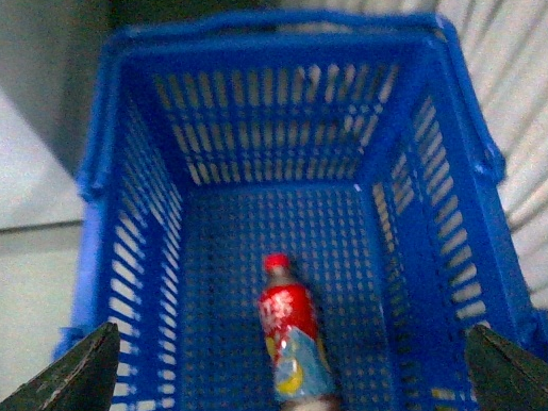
Must the end effector translate rightward to align with the blue plastic basket located at [425, 229]? True or false? Don't guess: give 'can't see it' if it isn't shown. -> True.
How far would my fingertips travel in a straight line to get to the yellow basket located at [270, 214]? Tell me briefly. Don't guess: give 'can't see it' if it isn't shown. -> can't see it
